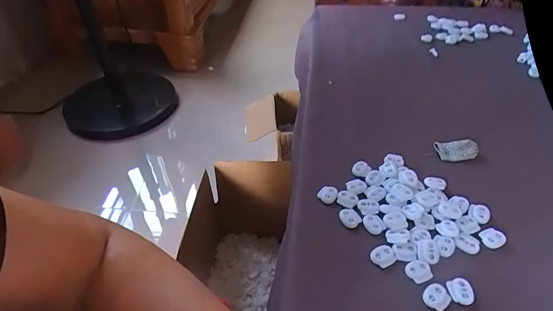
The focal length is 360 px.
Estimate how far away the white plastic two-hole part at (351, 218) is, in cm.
36.2
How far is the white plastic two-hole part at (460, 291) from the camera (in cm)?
30.0
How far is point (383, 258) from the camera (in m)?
0.326
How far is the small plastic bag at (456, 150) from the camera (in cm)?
43.1
